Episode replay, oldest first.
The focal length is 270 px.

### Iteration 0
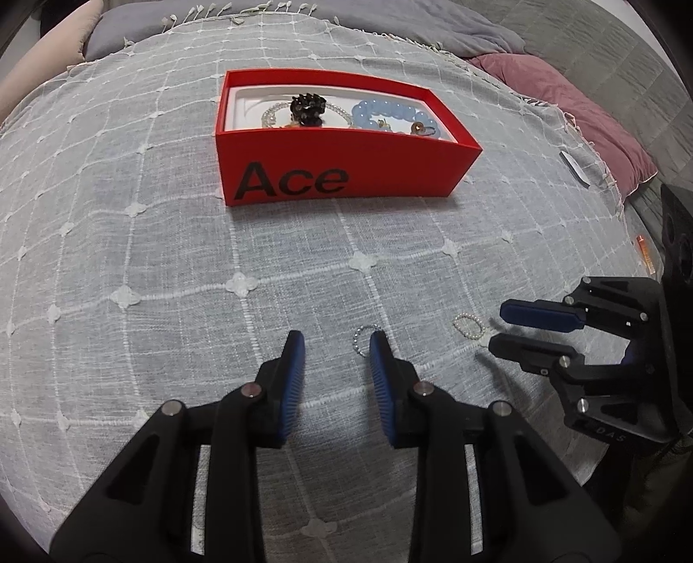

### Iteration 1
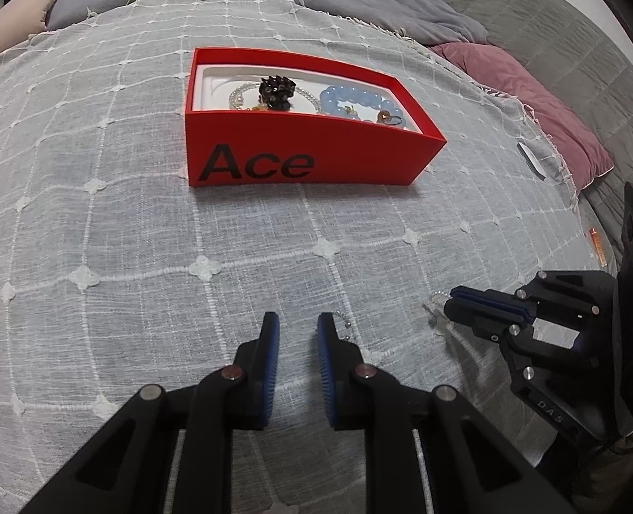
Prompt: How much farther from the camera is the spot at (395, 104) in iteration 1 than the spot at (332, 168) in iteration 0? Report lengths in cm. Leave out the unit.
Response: 4.7

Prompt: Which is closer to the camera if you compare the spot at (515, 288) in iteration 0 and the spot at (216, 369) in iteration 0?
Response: spot at (216, 369) in iteration 0

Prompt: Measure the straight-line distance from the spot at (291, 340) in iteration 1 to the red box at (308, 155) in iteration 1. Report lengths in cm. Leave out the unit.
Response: 10.8

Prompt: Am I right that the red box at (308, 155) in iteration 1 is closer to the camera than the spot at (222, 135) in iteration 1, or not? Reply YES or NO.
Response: NO

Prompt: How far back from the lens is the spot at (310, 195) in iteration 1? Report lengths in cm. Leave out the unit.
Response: 17.9

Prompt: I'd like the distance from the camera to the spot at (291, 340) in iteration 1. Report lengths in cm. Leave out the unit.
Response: 13.3

